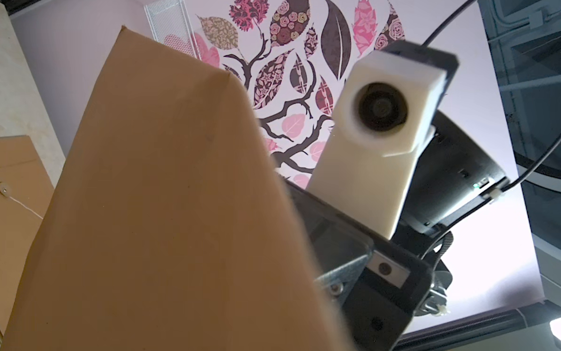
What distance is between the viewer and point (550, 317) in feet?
2.624

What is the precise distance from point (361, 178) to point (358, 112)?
1.32 inches

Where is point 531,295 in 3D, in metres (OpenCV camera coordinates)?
(0.566, 0.264, 0.840)

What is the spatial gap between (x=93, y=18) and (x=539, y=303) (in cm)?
118.4

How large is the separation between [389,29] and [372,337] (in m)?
0.707

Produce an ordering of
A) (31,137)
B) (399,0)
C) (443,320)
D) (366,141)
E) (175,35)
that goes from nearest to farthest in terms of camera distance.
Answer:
(366,141)
(31,137)
(175,35)
(399,0)
(443,320)

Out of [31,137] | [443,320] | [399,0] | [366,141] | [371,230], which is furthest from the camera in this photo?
[443,320]

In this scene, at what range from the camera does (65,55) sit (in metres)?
0.666

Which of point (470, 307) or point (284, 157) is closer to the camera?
point (284, 157)

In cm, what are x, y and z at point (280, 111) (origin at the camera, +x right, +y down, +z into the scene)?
(-0.7, -13.4, 74.1)

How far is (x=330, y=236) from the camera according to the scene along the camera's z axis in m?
0.153

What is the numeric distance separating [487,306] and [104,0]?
110.2 cm

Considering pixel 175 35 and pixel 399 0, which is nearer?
pixel 175 35

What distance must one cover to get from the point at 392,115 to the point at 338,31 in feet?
2.152

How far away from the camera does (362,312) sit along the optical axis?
17.3 centimetres

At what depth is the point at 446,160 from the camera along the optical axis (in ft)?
0.719

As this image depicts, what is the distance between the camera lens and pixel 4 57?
1.741 ft

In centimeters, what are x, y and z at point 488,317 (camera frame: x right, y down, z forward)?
(47.3, 31.4, 82.7)

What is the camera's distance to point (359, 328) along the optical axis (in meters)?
0.172

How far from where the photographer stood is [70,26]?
66.2 cm

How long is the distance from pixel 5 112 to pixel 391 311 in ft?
2.145

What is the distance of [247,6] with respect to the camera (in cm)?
71.2
